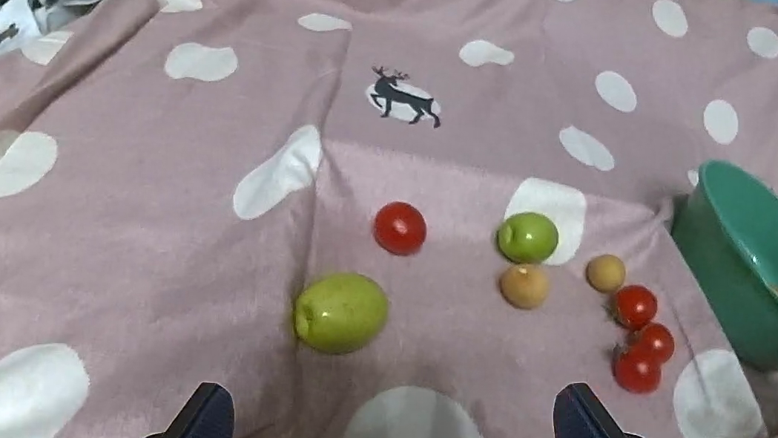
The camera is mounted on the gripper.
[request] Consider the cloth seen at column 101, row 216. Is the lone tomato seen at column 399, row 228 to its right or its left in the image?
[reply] right
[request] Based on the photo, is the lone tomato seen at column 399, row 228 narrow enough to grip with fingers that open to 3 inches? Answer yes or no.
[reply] yes
